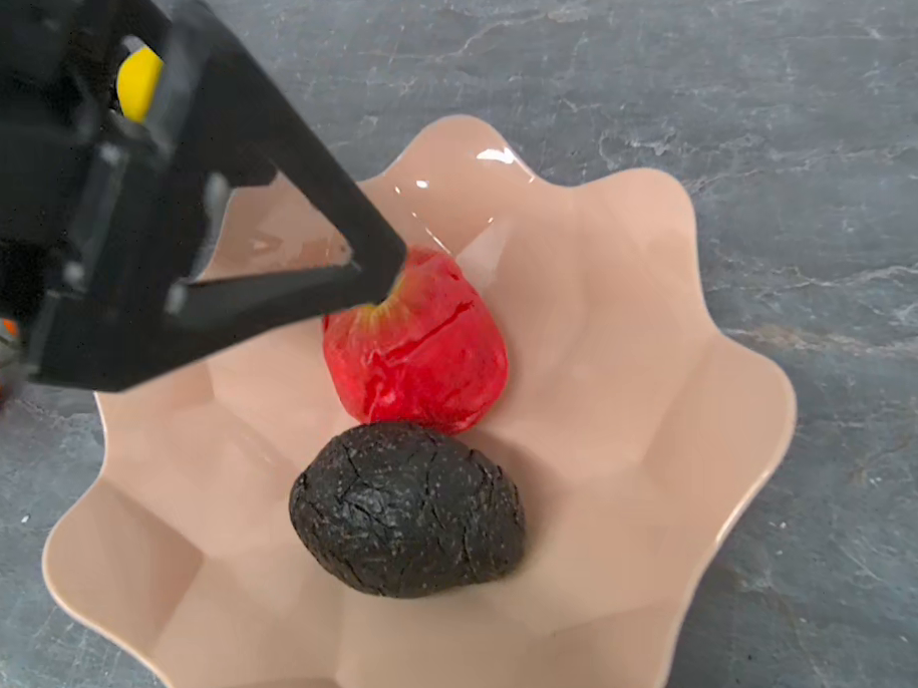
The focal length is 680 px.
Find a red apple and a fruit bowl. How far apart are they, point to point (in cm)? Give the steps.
Red apple: pixel (419, 349), depth ≈ 23.8 cm
Fruit bowl: pixel (634, 340), depth ≈ 25.4 cm
Offset in the image plane ≈ 8.2 cm
Depth offset = 25.4 - 23.8 = 1.6 cm
Total distance = √(offset in the image plane² + depth offset²) = √(8.2² + 1.6²) = 8.4 cm
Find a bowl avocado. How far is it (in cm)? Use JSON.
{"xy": [404, 510], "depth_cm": 21.3}
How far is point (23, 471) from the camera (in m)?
0.338
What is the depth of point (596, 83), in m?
0.402
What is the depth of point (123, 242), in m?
0.121
